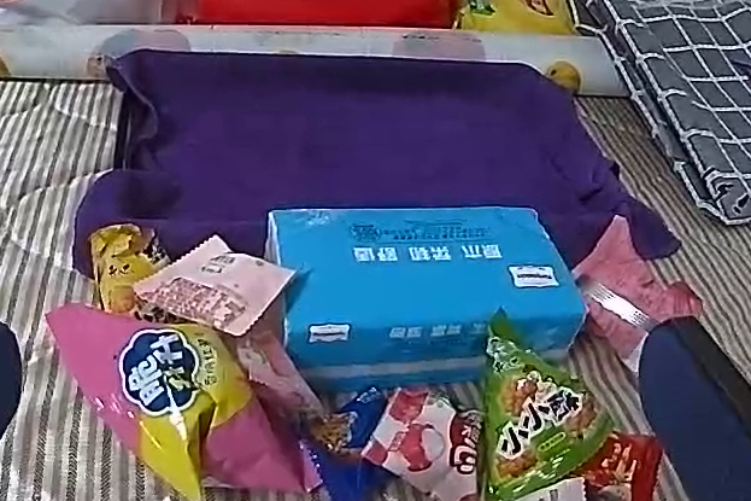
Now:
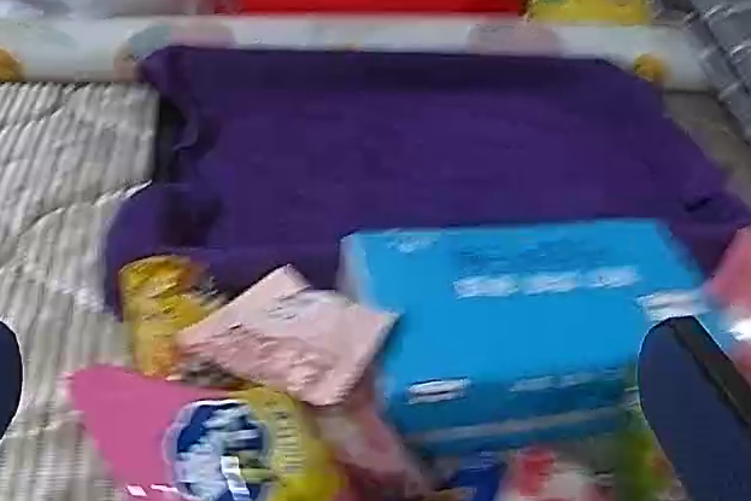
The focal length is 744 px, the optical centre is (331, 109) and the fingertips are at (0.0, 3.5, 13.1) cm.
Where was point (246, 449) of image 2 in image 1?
[178, 366]
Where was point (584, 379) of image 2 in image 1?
[452, 331]
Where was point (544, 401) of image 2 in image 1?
[418, 347]
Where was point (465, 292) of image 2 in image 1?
[360, 258]
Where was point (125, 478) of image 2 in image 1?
[89, 392]
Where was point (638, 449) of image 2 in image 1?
[494, 390]
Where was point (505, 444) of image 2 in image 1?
[391, 382]
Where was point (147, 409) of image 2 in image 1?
[107, 337]
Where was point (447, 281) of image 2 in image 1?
[345, 249]
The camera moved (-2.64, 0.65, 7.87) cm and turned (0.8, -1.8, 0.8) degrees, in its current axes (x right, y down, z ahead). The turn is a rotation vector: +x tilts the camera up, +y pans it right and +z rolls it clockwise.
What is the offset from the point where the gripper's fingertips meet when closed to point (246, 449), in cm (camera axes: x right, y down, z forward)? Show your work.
Same point in image 1: (178, 366)
Lens distortion: too large to triangulate
Depth by eye ≈ 20.8 cm
Right of the camera ≈ -2.6 cm
Down from the camera ≈ 10.3 cm
From the fingertips = (right, down, depth) - fingertips = (-2.6, 10.3, 20.8) - (0.0, 3.5, 13.1) = (-2.6, 6.8, 7.7) cm
Between the fingers? no
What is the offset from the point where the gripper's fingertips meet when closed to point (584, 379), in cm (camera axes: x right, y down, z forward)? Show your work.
Same point in image 1: (452, 331)
Lens distortion: too large to triangulate
Depth by eye ≈ 25.8 cm
Right of the camera ≈ 9.6 cm
Down from the camera ≈ 10.3 cm
From the fingertips = (right, down, depth) - fingertips = (9.6, 10.3, 25.8) - (0.0, 3.5, 13.1) = (9.6, 6.8, 12.7) cm
Between the fingers? no
